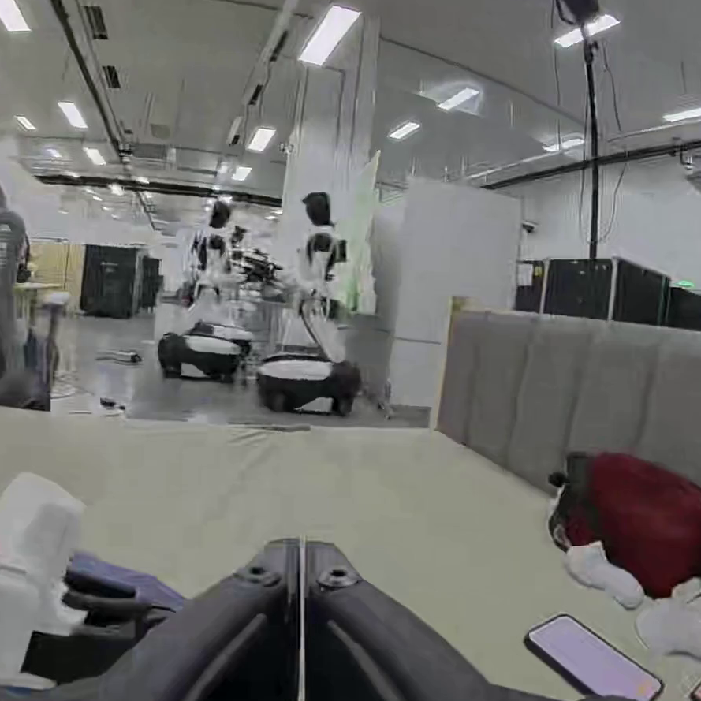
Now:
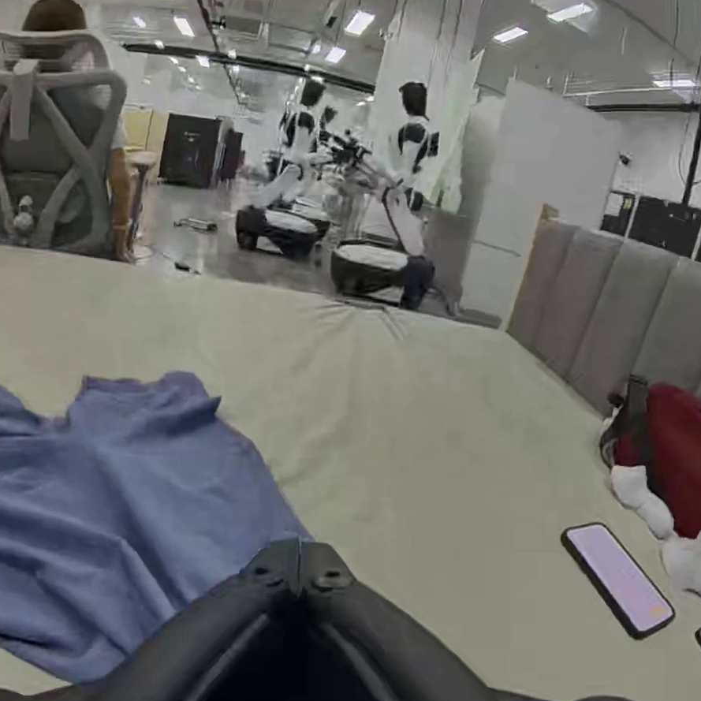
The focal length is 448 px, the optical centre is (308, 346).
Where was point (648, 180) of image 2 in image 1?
[554, 244]
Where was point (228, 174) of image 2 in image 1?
[148, 301]
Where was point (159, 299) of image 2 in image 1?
[77, 448]
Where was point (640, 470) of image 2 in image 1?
[597, 545]
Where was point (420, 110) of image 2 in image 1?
[326, 219]
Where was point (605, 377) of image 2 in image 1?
[543, 457]
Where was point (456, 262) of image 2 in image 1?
[380, 361]
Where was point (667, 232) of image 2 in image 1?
[581, 289]
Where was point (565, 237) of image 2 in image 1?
[480, 325]
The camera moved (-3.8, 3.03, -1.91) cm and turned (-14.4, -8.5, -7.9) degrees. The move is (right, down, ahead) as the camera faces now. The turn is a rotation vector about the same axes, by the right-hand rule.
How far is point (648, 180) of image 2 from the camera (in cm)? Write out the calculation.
Same point in image 1: (554, 244)
Lens distortion: too large to triangulate
Depth by eye ≈ 569.9 cm
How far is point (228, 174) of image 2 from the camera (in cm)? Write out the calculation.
Same point in image 1: (148, 301)
Lens distortion: too large to triangulate
Depth by eye ≈ 721.8 cm
